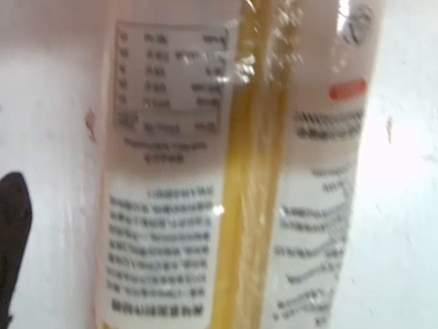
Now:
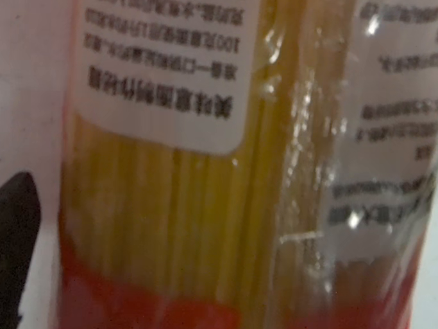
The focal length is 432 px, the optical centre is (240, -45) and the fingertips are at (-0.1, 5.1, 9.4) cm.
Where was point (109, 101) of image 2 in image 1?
[127, 317]
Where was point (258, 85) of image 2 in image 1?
[217, 294]
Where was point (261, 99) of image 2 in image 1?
[220, 300]
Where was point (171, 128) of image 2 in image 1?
[167, 326]
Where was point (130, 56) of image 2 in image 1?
[140, 294]
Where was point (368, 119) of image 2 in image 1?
[281, 308]
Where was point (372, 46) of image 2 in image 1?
[282, 270]
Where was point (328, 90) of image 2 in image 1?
[256, 296]
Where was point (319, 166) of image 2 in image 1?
out of view
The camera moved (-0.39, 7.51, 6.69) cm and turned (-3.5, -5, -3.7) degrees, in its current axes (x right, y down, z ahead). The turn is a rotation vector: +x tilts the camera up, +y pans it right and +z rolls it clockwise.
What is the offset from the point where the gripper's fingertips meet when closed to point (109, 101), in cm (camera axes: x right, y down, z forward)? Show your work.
Same point in image 1: (127, 317)
Lens distortion: small, but non-square pixels can throw off triangulation
Depth by eye ≈ 8.1 cm
Right of the camera ≈ -2.5 cm
Down from the camera ≈ 2.6 cm
Offset = (right, down, depth) − fingertips = (-2.5, 2.6, 8.1) − (-0.1, 5.1, 9.4) = (-2.4, -2.5, -1.3) cm
Between the fingers? no
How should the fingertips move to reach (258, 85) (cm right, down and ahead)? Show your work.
Same point in image 1: (217, 294)
Lens distortion: small, but non-square pixels can throw off triangulation
Depth by eye ≈ 7.9 cm
Right of the camera ≈ 0.3 cm
Down from the camera ≈ 2.2 cm
Offset = (right, down, depth) − fingertips = (0.3, 2.2, 7.9) − (-0.1, 5.1, 9.4) = (0.4, -2.9, -1.5) cm
Between the fingers? no
